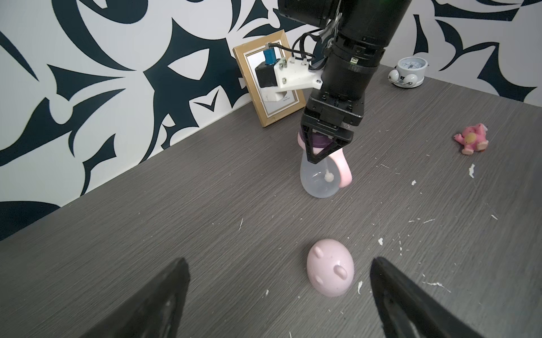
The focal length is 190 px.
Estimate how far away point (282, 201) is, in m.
0.37
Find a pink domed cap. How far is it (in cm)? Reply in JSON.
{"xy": [329, 266], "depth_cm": 24.5}
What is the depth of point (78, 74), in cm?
38.8
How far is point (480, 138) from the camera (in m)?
0.37
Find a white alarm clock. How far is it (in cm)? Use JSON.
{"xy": [408, 72], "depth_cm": 53.9}
